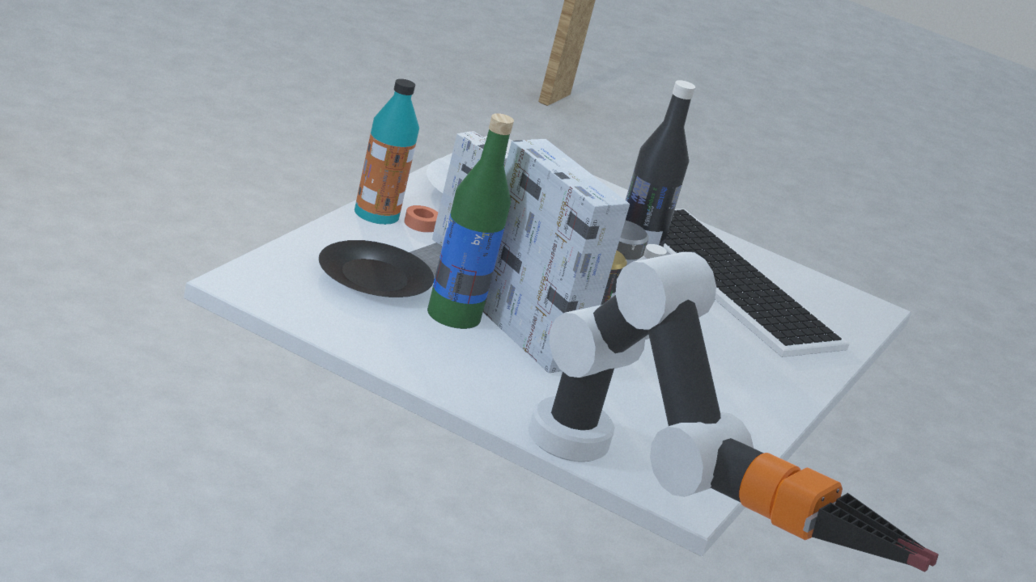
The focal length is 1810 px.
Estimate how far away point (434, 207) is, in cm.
280.7
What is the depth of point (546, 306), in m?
2.409
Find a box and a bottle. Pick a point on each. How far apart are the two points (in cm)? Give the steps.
Box: pixel (551, 245), depth ~ 238.8 cm
Bottle: pixel (473, 234), depth ~ 241.2 cm
Difference across the image ~ 10.4 cm
Depth difference = 241.2 - 238.8 = 2.4 cm
Straight-line distance = sqrt(difference across the image**2 + depth difference**2) = sqrt(10.4**2 + 2.4**2) = 10.7 cm
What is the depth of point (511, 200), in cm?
245.2
